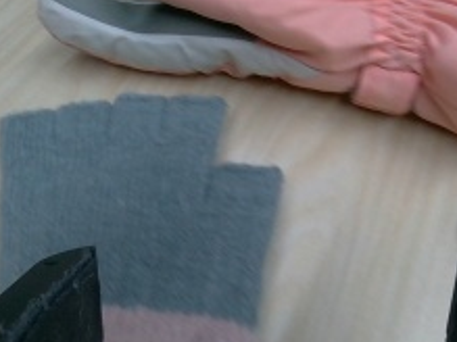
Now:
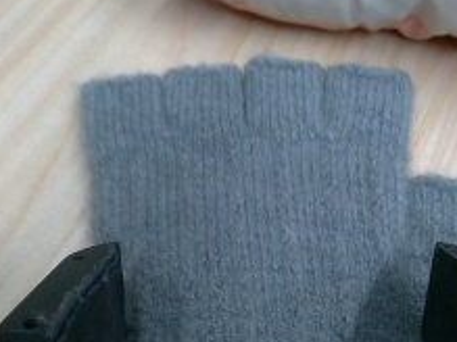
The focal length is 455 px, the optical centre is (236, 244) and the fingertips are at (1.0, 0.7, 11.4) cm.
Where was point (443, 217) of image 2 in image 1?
[230, 189]
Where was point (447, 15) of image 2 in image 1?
[243, 61]
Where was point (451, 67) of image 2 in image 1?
[265, 96]
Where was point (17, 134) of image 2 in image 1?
out of view
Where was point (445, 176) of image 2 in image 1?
[237, 162]
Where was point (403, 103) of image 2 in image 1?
[215, 118]
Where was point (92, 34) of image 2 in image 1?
[15, 85]
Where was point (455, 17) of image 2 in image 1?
[249, 62]
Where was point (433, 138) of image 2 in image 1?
[244, 144]
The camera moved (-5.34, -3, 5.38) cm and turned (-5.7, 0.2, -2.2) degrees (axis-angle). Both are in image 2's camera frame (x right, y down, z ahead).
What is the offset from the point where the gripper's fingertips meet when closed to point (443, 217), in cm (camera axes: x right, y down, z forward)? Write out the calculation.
Match in image 1: (230, 189)
Lens distortion: small
Without the rotation = (230, 189) rotated by (5.7, -0.2, 2.2) degrees = (231, 142)
Parallax in x = 231 - 443 = -212 px
Pixels from centre = 231 - 236 = -5 px
Depth = (focal length * move right - pixels from centre * move ahead) / parallax = (455 * (-5.34) - (-5) * 5.38) / (-212) = (-2429.7 - (-26.9)) / (-212) = -2402.8 / (-212) = 11.3 cm
Right of the camera = (x - centre x) * depth / focal length = (443 - 236) * 11.3 / 455 = 5.1 cm
Down from the camera = (y - centre y) * depth / focal length = (217 - 244) * 11.3 / 455 = -0.7 cm
From the fingertips = (right, down, depth) - fingertips = (5.1, -0.7, 11.3) - (1.0, 0.7, 11.4) = (4.1, -1.4, -0.1) cm
Between the fingers? maybe
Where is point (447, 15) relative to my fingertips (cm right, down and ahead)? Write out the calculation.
Match in image 1: (243, 61)
Lens distortion: small
Without the rotation = (243, 61) rotated by (5.7, -0.2, 2.2) degrees = (250, 6)
Parallax in x = 250 - 447 = -197 px
Pixels from centre = 250 - 236 = 14 px
Depth = (focal length * move right - pixels from centre * move ahead) / parallax = (455 * (-5.34) - 14 * 5.38) / (-197) = (-2429.7 - 75.32) / (-197) = -2505.02 / (-197) = 12.7 cm
Right of the camera ~ 6.0 cm
Down from the camera ~ -6.5 cm
From the fingertips = (right, down, depth) - fingertips = (6.0, -6.5, 12.7) - (1.0, 0.7, 11.4) = (5.0, -7.2, 1.3) cm
Between the fingers? no
